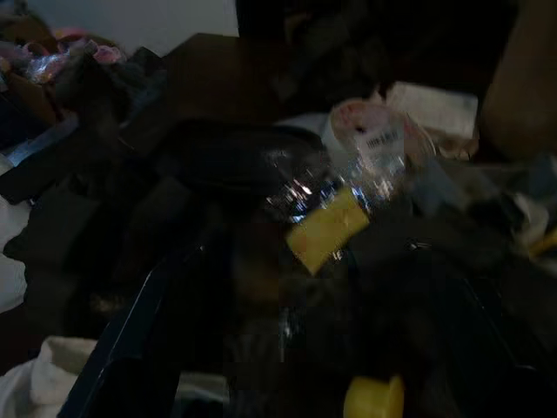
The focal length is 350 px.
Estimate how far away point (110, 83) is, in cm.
19.8
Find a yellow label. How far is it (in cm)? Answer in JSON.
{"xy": [332, 225], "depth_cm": 12.3}
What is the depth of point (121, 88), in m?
0.20
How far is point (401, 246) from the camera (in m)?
0.11
